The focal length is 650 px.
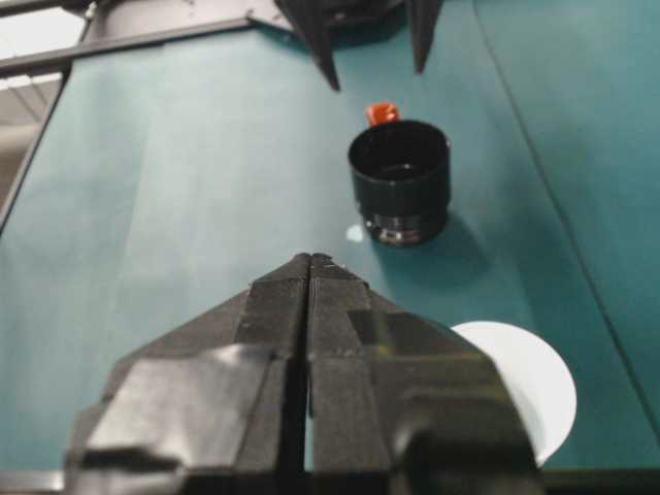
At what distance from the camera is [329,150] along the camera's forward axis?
0.56 m

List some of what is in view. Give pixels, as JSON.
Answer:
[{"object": "cup", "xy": [526, 396]}, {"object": "holder", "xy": [401, 180]}]

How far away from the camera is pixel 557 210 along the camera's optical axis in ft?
1.56

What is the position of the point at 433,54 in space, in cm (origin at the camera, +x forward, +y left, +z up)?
(65.3, -9.2, 22.7)

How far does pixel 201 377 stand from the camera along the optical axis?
0.06m

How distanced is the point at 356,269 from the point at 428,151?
10.5 cm

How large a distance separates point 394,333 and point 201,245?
1.453ft

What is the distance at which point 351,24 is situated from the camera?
703mm

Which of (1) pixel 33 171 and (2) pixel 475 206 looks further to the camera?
(1) pixel 33 171

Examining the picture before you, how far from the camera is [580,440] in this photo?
35.0 cm

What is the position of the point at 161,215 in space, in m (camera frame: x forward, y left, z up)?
(0.537, 0.151, 0.052)

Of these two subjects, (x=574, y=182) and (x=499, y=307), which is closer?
(x=499, y=307)

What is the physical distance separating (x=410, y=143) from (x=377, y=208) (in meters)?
0.07

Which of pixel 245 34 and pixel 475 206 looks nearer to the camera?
pixel 475 206

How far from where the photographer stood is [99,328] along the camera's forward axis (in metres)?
0.46

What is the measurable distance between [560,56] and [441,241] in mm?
277

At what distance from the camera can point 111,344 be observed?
44.7 cm

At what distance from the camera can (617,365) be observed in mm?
379
